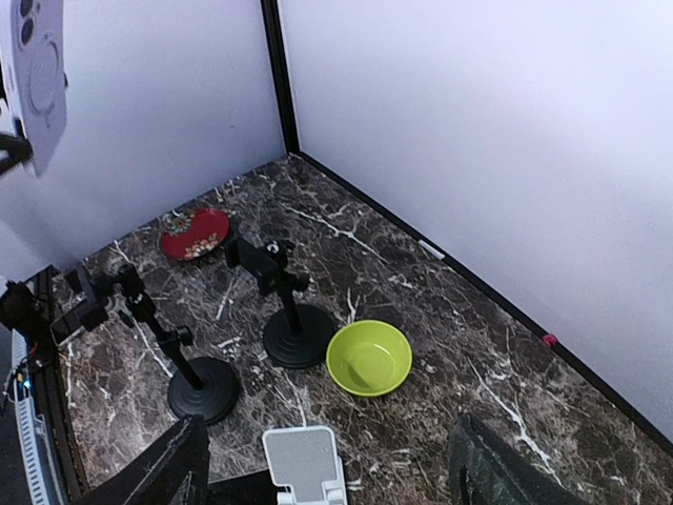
Planning a pinch grasp on the green bowl: how wide is it? Answer in millimeters. 114
